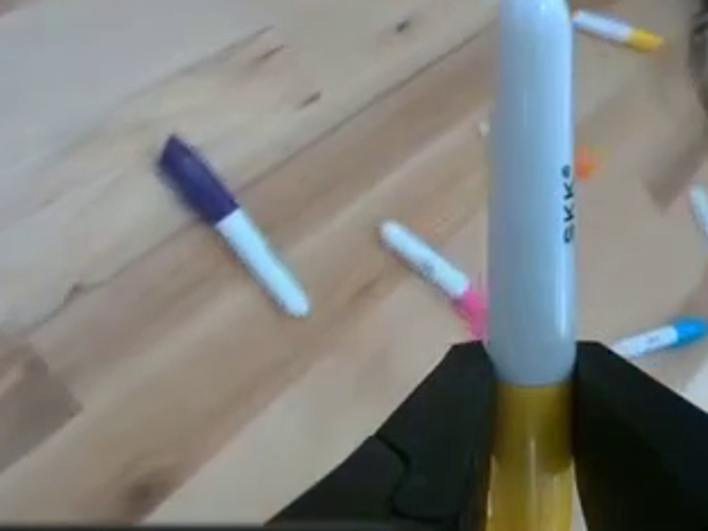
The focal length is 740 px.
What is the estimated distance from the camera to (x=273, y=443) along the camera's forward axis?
30.2cm

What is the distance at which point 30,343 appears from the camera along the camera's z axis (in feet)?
0.879

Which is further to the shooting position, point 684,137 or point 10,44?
point 684,137

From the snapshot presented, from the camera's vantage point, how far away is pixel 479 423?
0.078m

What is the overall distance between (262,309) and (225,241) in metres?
0.031

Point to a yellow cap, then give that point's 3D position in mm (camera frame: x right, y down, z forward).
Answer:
(529, 495), at (24, 31, 98)

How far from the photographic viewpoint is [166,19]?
318 mm

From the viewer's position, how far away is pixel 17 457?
259mm

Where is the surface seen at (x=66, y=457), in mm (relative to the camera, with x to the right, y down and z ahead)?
(-95, 64, 265)

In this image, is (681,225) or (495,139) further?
(681,225)

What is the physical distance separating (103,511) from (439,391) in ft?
0.704

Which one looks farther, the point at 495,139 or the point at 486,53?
the point at 486,53

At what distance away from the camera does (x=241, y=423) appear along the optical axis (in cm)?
29.8

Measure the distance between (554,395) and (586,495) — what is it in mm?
13

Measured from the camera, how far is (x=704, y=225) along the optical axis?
1.586 feet

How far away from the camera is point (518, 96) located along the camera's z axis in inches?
3.70

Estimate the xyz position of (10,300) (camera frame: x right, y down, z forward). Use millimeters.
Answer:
(-114, 12, 268)

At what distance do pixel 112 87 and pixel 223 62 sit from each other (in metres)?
0.049
